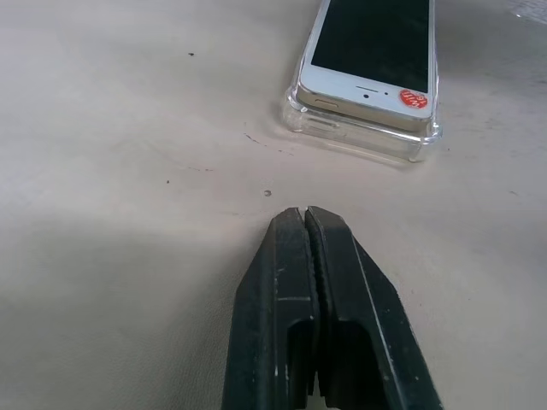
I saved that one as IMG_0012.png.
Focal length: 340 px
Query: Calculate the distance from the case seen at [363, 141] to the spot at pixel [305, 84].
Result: 0.03m
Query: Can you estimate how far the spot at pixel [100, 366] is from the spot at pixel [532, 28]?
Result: 0.25m
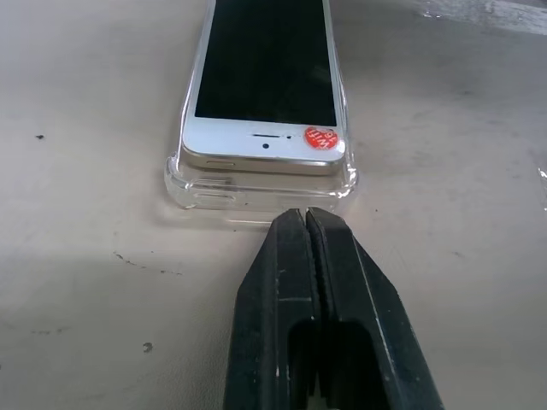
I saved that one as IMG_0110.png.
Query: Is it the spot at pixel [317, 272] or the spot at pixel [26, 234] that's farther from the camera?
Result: the spot at pixel [26, 234]
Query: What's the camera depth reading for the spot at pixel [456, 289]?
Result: 0.10m
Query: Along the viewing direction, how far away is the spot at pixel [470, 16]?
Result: 0.19m
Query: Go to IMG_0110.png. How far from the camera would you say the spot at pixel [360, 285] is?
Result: 0.06m
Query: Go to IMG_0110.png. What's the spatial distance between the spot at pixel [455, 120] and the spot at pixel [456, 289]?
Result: 0.07m
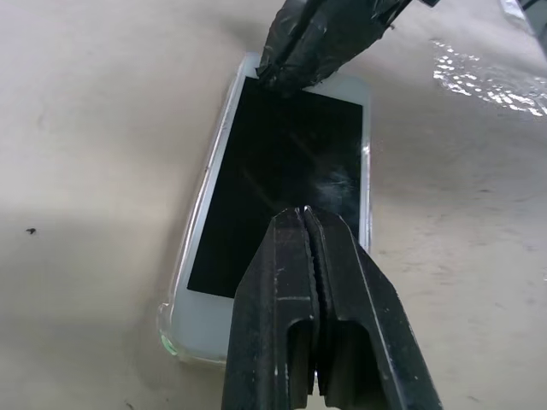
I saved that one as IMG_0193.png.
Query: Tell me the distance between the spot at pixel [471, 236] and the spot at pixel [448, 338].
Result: 0.05m
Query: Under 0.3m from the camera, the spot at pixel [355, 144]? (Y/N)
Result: Y
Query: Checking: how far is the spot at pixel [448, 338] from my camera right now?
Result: 0.11m
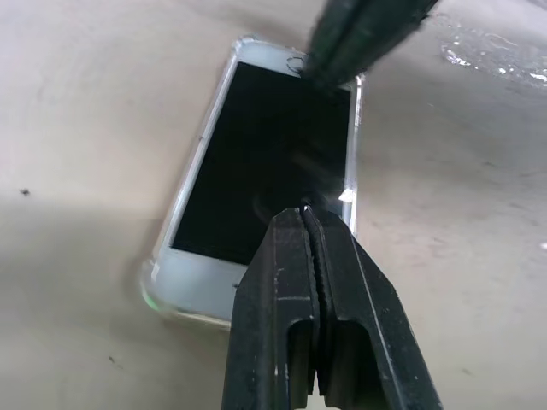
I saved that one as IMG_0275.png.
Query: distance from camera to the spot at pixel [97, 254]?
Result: 0.10m
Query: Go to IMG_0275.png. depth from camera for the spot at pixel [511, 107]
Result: 0.17m
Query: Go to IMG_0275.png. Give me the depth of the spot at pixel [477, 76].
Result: 0.18m
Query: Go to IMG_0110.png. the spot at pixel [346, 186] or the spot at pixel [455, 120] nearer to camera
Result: the spot at pixel [346, 186]
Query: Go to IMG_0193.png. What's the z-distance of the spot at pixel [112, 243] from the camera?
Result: 0.11m
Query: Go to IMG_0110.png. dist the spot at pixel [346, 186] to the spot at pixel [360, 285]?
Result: 0.05m
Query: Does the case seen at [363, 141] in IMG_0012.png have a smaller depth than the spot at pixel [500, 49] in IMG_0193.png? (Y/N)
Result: Y
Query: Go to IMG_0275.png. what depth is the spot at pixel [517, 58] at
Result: 0.19m
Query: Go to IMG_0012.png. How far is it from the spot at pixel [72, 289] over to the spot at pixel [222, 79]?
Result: 0.09m
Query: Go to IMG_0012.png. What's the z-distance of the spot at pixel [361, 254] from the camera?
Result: 0.08m
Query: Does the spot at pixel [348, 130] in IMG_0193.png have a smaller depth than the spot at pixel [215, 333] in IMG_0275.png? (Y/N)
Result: N
